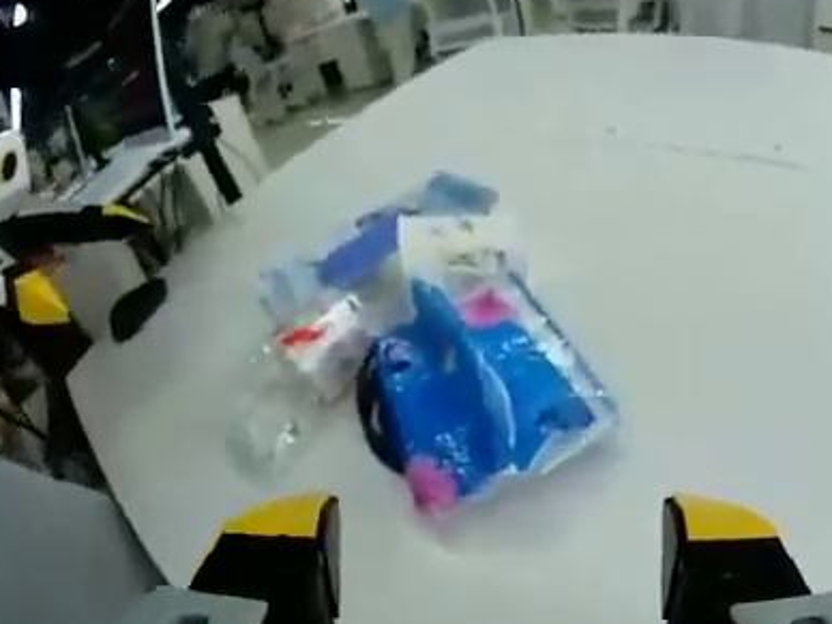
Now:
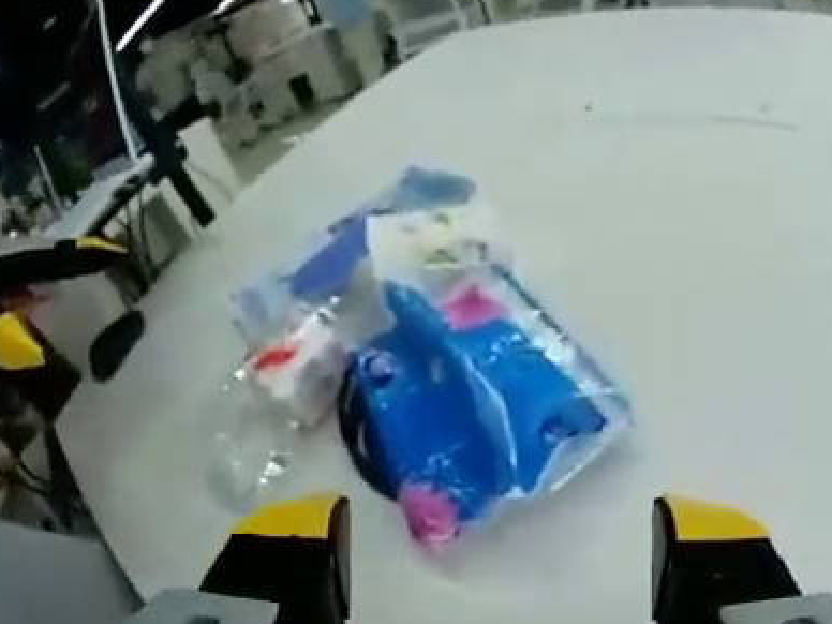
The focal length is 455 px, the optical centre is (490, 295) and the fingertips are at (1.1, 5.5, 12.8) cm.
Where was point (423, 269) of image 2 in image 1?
[446, 270]
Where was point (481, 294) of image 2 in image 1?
[496, 297]
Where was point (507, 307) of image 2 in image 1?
[518, 311]
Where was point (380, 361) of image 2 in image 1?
[399, 349]
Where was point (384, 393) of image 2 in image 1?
[401, 377]
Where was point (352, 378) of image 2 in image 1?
[372, 361]
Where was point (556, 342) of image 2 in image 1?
[558, 346]
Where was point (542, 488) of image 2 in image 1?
[534, 470]
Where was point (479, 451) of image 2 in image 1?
[481, 433]
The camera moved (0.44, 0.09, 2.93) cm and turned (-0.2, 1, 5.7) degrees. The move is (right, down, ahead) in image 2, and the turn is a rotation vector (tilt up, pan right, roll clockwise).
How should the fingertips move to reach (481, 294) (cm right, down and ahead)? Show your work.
Match in image 1: (496, 297)
Lens distortion: small
Without the rotation = (496, 297) rotated by (0.2, -1, -5.7) degrees = (488, 295)
Disparity in x = 488 - 481 = 7 px, too small to triangulate
Estimated depth ≈ 23.7 cm
Right of the camera = (x - centre x) · depth / focal length = (481 - 490) · 23.7 / 455 = -0.5 cm
Down from the camera = (y - centre y) · depth / focal length = (294 - 295) · 23.7 / 455 = -0.1 cm
From the fingertips = (right, down, depth) - fingertips = (-0.5, -0.1, 23.7) - (1.1, 5.5, 12.8) = (-1.6, -5.6, 10.9) cm
Between the fingers? no
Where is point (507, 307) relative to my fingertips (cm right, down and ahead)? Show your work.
Match in image 1: (518, 311)
Lens distortion: small
Without the rotation = (518, 311) rotated by (0.2, -1, -5.7) degrees = (511, 307)
Disparity in x = 511 - 507 = 4 px, too small to triangulate
Estimated depth ≈ 23.1 cm
Right of the camera = (x - centre x) · depth / focal length = (507 - 490) · 23.1 / 455 = 0.9 cm
Down from the camera = (y - centre y) · depth / focal length = (307 - 295) · 23.1 / 455 = 0.6 cm
From the fingertips = (right, down, depth) - fingertips = (0.9, 0.6, 23.1) - (1.1, 5.5, 12.8) = (-0.2, -4.9, 10.3) cm
Between the fingers? no
